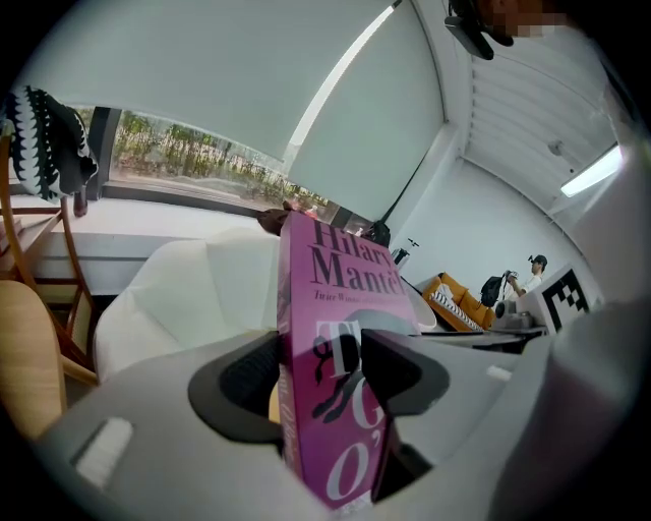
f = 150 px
Depth to point (459, 271), please. Measure in millimeters.
2304 mm.

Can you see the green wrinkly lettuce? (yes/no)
No.

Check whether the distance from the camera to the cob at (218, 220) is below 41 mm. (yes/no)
Not visible.

How far would I have to move to get from the book at (337, 337) to point (228, 140) in a straight line, in millimeters?
774 mm.

